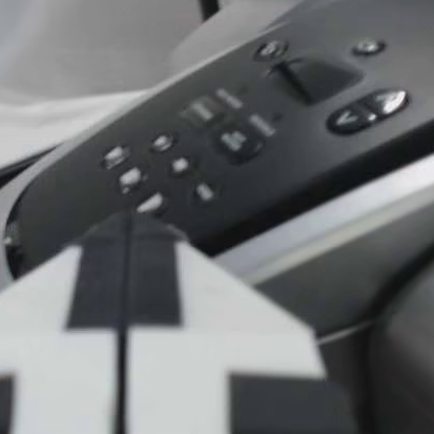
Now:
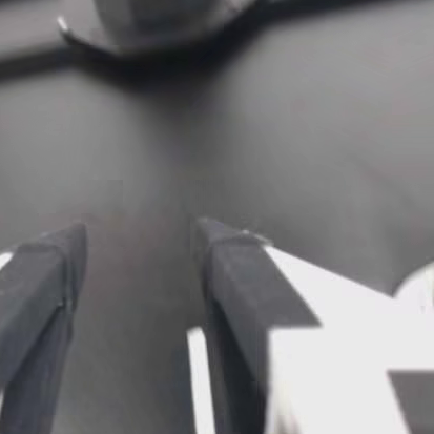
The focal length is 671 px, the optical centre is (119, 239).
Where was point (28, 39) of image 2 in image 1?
out of view
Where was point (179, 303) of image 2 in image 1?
out of view
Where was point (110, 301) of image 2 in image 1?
out of view
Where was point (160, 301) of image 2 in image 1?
out of view
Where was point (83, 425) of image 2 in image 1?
out of view
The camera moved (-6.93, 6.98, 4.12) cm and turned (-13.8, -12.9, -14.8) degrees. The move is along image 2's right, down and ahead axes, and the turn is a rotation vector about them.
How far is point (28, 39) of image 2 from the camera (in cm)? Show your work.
Match in image 1: out of view, so can't triangulate
Estimated depth: about 71.8 cm
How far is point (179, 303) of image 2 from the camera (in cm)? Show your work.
Match in image 1: out of view, so can't triangulate
Estimated depth: about 43.4 cm
